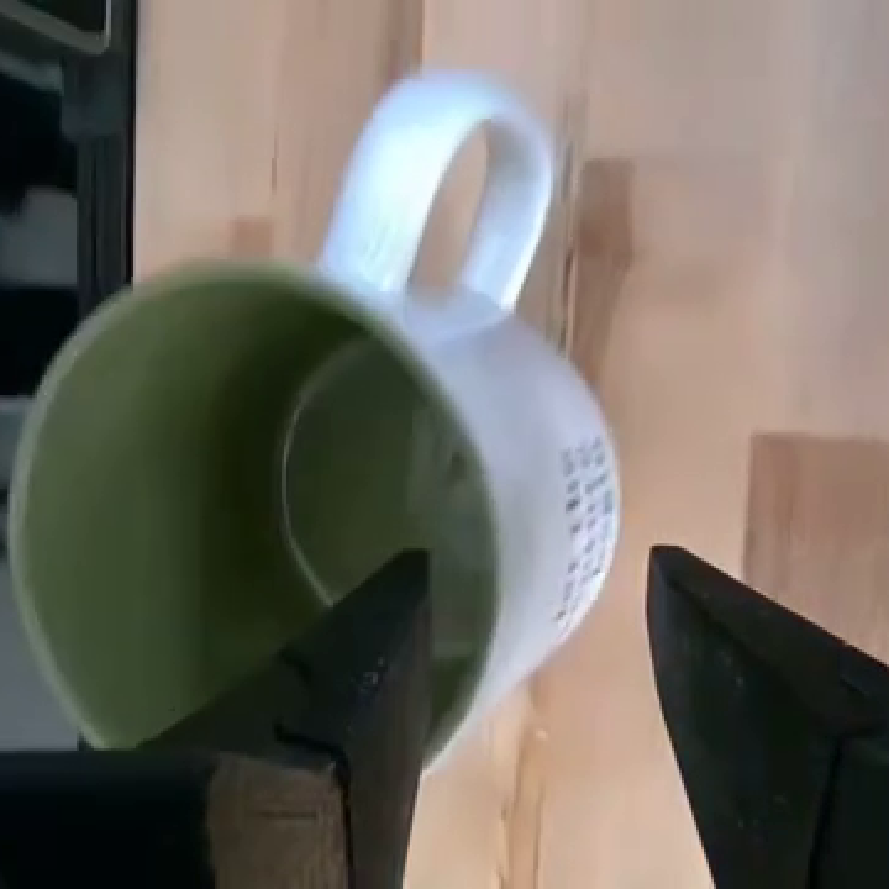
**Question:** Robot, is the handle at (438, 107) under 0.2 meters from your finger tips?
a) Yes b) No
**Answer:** a) Yes

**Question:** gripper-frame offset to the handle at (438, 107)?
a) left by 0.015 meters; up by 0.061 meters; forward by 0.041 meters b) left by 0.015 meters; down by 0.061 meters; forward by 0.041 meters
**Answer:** a) left by 0.015 meters; up by 0.061 meters; forward by 0.041 meters

